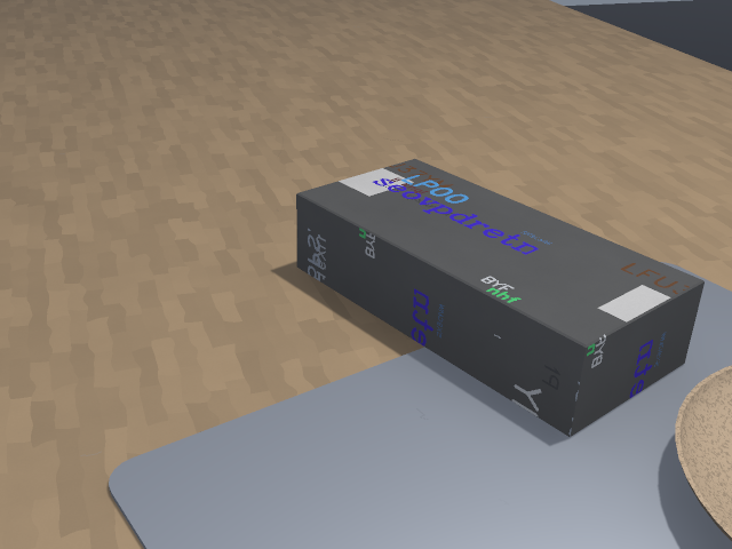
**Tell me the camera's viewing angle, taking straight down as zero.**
around 62°

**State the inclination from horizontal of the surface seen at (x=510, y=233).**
around 0°

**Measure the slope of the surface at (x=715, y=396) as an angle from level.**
around 42°

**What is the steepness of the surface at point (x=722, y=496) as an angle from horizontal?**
around 28°

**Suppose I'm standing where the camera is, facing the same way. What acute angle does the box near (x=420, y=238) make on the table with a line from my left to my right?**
around 49°

